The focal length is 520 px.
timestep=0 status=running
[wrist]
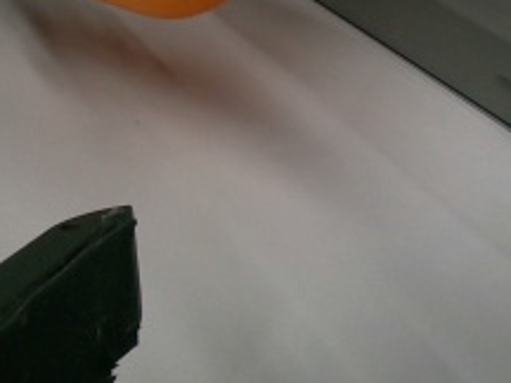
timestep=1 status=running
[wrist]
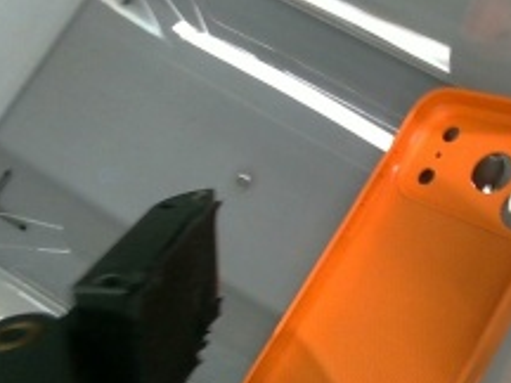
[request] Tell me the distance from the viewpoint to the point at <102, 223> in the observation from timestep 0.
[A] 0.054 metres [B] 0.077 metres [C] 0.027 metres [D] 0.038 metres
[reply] [B]
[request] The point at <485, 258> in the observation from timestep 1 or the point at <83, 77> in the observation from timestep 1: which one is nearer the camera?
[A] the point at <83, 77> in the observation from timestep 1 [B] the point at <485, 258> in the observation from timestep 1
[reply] [B]
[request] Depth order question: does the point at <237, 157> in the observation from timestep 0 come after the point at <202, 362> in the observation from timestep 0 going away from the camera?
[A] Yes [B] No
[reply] [A]
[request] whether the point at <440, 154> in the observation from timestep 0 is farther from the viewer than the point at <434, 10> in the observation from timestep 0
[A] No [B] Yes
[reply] [A]
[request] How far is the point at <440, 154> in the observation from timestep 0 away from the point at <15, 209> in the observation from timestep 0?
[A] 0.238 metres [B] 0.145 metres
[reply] [B]
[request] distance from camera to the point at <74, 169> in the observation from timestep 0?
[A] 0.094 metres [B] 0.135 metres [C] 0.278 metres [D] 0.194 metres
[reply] [D]
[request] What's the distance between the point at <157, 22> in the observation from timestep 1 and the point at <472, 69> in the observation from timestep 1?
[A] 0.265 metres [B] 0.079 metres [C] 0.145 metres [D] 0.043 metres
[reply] [C]
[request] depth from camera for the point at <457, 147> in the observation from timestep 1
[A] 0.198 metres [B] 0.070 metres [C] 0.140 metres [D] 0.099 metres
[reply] [A]
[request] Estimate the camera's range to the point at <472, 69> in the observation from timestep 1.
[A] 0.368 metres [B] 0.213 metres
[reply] [B]
